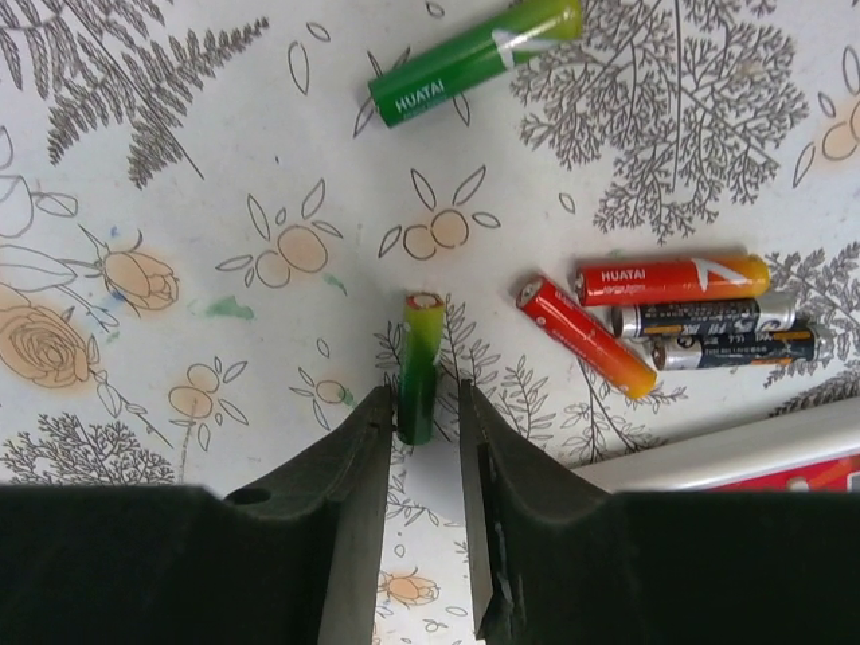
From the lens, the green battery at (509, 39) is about 10.0 centimetres away.
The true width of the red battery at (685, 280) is 1.0 centimetres.
